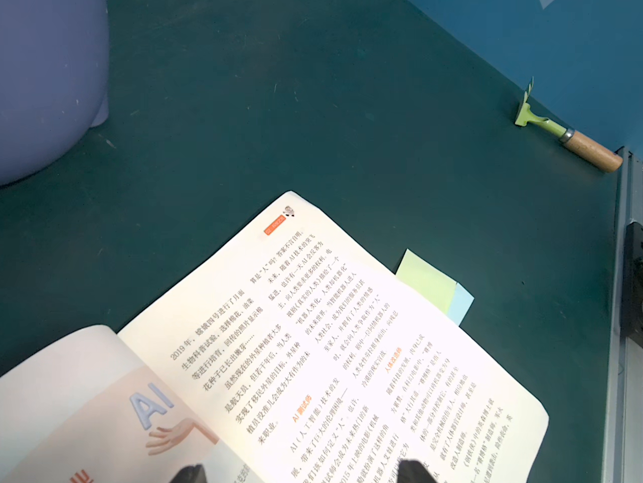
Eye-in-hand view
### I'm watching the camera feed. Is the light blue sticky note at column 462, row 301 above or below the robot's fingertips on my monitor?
above

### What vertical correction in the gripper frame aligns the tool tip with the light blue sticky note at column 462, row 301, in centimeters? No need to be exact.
down by 6 cm

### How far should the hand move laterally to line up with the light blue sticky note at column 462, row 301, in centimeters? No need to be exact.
right by 13 cm

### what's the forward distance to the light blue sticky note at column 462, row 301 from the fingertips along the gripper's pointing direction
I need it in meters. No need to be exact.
approx. 0.17 m

